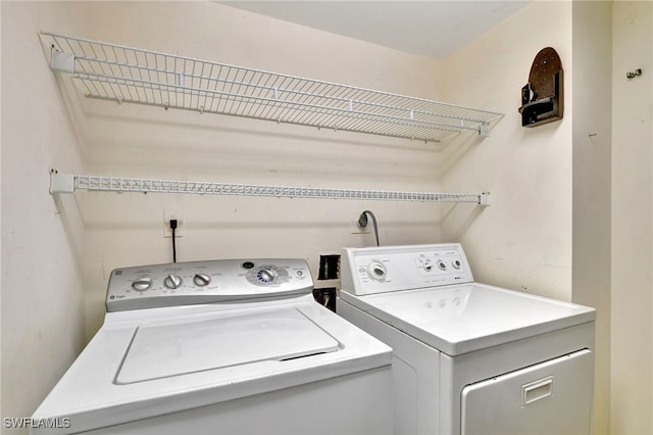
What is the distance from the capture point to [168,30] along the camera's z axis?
4.27 feet

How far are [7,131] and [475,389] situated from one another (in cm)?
132

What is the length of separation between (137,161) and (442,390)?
4.65ft

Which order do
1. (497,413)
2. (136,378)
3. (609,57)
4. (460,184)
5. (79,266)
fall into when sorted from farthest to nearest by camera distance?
1. (460,184)
2. (609,57)
3. (79,266)
4. (497,413)
5. (136,378)

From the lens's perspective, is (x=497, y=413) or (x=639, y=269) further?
(x=639, y=269)

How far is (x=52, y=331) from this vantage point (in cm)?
83

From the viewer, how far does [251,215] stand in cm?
143

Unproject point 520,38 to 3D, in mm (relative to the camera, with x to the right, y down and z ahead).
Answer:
(943, -869, 1420)

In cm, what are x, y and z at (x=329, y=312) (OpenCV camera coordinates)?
(1, 35, 108)

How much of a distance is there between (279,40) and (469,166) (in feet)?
4.14

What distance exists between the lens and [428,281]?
1461 millimetres

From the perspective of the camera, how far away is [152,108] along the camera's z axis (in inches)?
50.1

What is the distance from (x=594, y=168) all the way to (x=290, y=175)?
1.37 metres

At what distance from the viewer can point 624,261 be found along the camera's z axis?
1.28m

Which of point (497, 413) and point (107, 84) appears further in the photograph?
point (107, 84)

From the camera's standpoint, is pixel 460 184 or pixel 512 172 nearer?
pixel 512 172

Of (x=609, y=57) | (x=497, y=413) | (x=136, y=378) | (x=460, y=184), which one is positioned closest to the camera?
(x=136, y=378)

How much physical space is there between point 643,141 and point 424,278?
3.49 feet

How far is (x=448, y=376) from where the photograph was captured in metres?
0.82

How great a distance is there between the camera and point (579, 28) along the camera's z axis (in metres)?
1.23

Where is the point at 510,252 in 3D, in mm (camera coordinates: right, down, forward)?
(924, 177, 1469)

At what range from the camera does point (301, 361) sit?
0.69 metres

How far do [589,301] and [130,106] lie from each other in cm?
212
